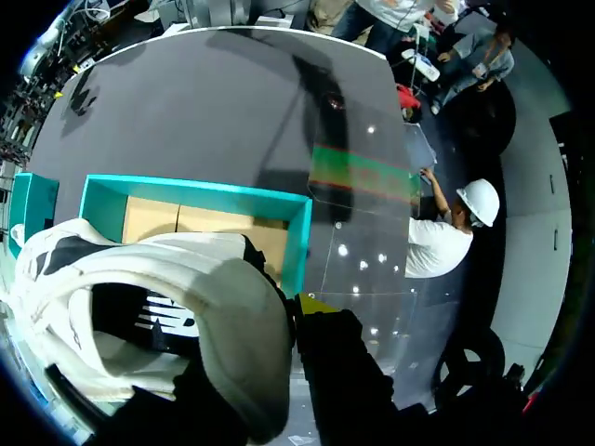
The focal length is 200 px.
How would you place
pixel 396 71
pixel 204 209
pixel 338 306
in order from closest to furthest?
pixel 204 209, pixel 338 306, pixel 396 71

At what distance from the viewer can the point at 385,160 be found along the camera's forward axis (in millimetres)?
413

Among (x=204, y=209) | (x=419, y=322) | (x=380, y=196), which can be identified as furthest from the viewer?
(x=419, y=322)

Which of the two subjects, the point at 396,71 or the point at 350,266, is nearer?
the point at 350,266

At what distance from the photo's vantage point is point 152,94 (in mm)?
346

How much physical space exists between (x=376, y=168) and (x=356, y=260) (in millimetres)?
211

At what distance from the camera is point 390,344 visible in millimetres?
382

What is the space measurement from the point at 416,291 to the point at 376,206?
247mm

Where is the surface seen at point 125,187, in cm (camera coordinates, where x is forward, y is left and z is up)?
(23.9, 27.8, 5.9)

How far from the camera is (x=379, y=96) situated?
0.434 m

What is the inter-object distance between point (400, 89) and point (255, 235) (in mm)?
1878

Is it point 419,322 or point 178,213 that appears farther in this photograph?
point 419,322

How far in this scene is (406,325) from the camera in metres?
0.392

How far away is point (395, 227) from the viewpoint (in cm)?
40.4

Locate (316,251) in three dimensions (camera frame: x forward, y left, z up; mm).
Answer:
(373, -49, -55)

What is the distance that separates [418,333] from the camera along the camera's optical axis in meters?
1.276

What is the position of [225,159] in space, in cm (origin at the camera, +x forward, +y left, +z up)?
(36.1, 13.0, 12.5)

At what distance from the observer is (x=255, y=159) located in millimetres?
369

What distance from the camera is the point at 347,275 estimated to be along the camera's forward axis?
1.241 ft

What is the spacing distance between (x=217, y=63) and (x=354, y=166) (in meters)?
0.462

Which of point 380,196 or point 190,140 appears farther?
point 380,196

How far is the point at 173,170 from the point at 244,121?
183 millimetres

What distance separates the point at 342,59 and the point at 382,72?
0.143 metres
